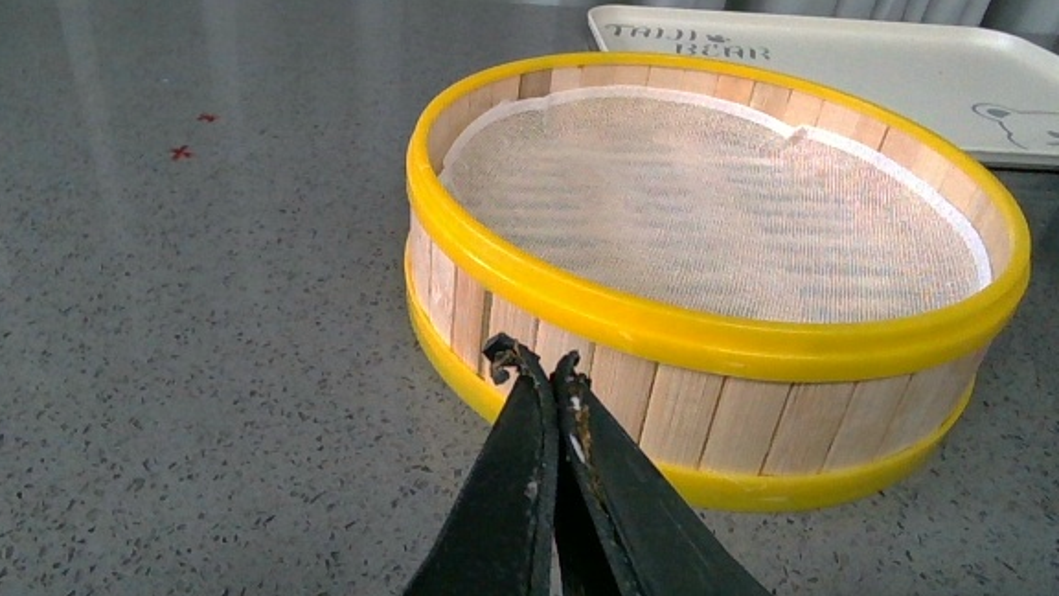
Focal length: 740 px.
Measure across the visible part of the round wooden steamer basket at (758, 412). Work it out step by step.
Actual span ≈ 19.5 cm
Edge pixels: (408, 150), (973, 381)
Span in pixels = √((973 - 408)² + (381 - 150)²) = 610 px
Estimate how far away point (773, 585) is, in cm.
19.6
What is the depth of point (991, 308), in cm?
20.5
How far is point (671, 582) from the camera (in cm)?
6.3
